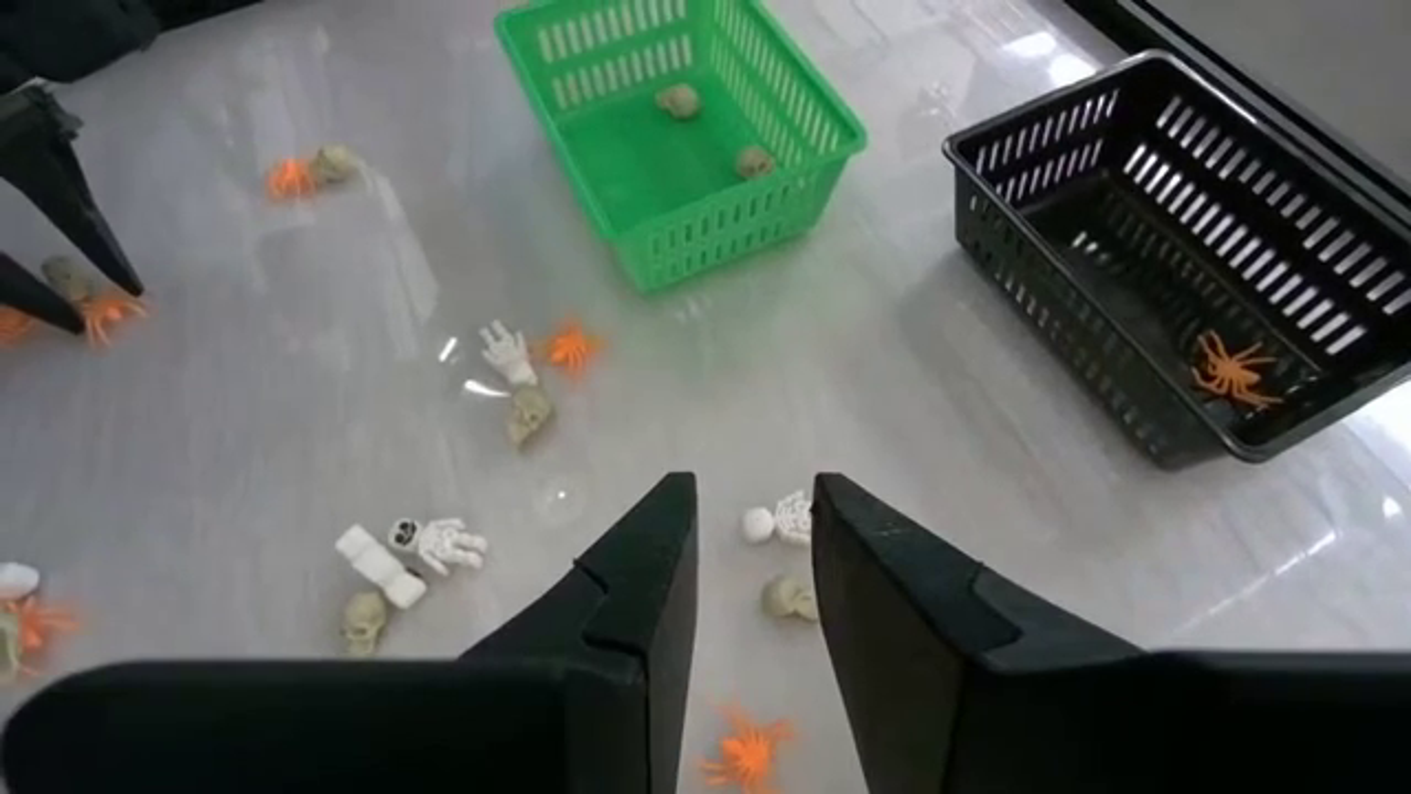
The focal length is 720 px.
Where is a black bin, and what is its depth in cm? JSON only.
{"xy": [1162, 232], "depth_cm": 31.2}
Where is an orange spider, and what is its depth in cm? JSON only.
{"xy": [1231, 382], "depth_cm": 27.4}
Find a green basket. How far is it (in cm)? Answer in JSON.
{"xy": [600, 51], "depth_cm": 35.4}
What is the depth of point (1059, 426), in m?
0.277
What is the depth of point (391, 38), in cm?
42.2
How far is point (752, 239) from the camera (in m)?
0.308
